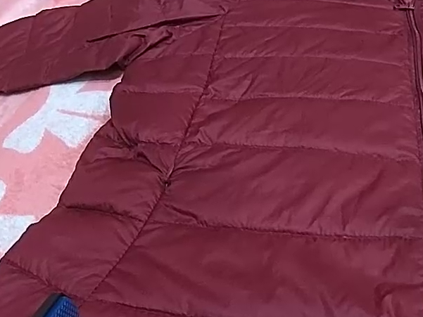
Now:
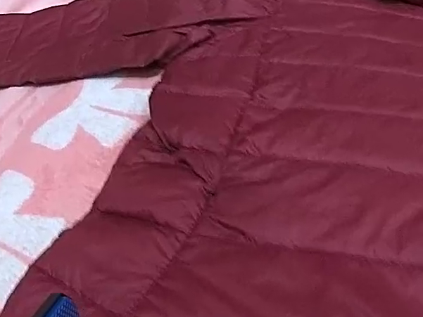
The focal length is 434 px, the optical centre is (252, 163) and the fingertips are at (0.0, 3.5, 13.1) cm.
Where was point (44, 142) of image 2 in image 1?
[15, 147]
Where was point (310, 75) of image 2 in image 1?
[262, 67]
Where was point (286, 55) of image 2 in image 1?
[239, 49]
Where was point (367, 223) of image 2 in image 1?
[313, 200]
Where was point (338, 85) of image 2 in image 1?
[290, 74]
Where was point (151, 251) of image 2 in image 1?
[111, 239]
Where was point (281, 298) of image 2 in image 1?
[231, 275]
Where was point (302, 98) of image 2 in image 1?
[254, 89]
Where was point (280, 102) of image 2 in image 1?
[233, 94]
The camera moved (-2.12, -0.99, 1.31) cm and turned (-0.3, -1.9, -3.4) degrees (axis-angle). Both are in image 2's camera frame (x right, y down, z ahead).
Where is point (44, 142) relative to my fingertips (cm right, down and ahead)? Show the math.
Match in image 1: (15, 147)
Lens distortion: too large to triangulate
Estimated depth: about 31.7 cm
Right of the camera: about -16.5 cm
Down from the camera: about -1.7 cm
From the fingertips = (right, down, depth) - fingertips = (-16.5, -1.7, 31.7) - (0.0, 3.5, 13.1) = (-16.5, -5.2, 18.6) cm
Would closing now pinch that exact spot? no
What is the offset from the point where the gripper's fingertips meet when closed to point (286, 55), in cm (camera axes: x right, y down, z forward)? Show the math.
Match in image 1: (239, 49)
Lens distortion: small
Without the rotation = (239, 49) rotated by (0.3, 1.9, 3.4) degrees = (260, 46)
Disparity in x = 260 - 286 = -26 px
Pixels from centre = 260 - 252 = 8 px
Depth = (focal length * move right - pixels from centre * move ahead) / disparity = (434 * (-2.12) - 8 * 1.31) / (-26) = (-920.08 - 10.48) / (-26) = -930.56 / (-26) = 35.8 cm
Right of the camera: about 2.8 cm
Down from the camera: about -9.2 cm
From the fingertips = (right, down, depth) - fingertips = (2.8, -9.2, 35.8) - (0.0, 3.5, 13.1) = (2.8, -12.7, 22.7) cm
Would closing now pinch that exact spot? no
